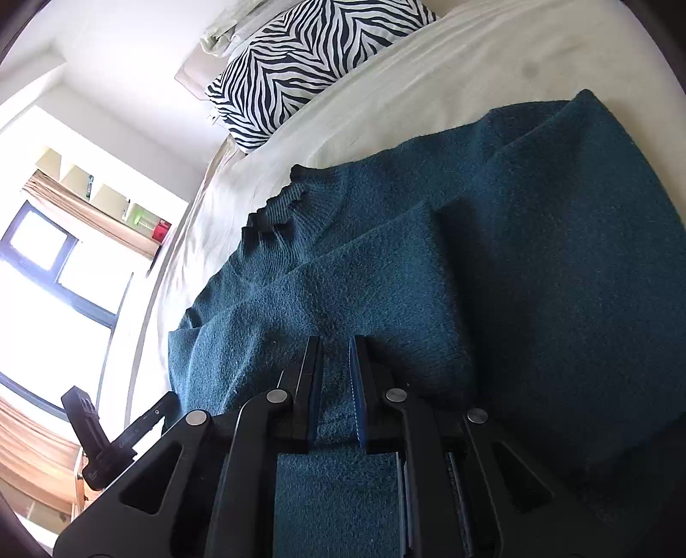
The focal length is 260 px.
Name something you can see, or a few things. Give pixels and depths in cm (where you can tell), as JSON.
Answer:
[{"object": "sweater", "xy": [536, 240], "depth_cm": 8.0}, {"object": "window", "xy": [46, 274]}]

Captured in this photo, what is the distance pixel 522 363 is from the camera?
7.4 cm

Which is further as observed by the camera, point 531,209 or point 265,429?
point 531,209

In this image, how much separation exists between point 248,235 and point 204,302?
0.351ft

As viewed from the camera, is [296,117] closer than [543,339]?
No

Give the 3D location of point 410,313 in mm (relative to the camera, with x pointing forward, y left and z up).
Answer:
(108, -32, -16)

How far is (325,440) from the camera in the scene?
0.364ft

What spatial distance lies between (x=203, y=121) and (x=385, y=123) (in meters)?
1.90

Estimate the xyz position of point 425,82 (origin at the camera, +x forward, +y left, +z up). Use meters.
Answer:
(0.193, -0.085, 0.183)

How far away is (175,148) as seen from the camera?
5.412ft

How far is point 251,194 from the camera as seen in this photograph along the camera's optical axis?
36.1cm

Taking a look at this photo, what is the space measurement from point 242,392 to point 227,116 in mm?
665

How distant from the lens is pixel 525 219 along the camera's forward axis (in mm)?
84

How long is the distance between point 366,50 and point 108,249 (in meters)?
2.49

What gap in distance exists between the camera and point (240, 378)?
157mm

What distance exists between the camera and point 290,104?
1.621 ft

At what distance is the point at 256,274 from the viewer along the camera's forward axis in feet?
0.74

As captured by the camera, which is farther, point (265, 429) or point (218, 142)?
point (218, 142)
